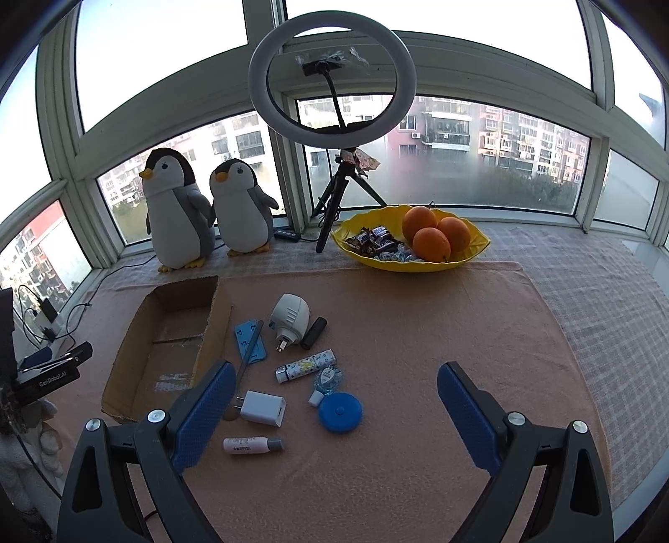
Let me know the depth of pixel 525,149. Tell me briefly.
Looks like 46.8 cm.
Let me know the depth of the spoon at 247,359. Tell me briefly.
Looks like 34.7 cm.
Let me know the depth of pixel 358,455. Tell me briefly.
Looks like 24.3 cm.
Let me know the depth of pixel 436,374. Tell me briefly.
Looks like 30.8 cm.
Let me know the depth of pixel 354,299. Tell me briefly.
Looks like 42.5 cm.
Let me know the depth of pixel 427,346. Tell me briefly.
Looks like 34.1 cm.
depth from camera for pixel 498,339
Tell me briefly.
Close to 32.8 cm.
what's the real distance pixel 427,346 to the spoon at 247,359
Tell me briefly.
Just about 25.6 cm.
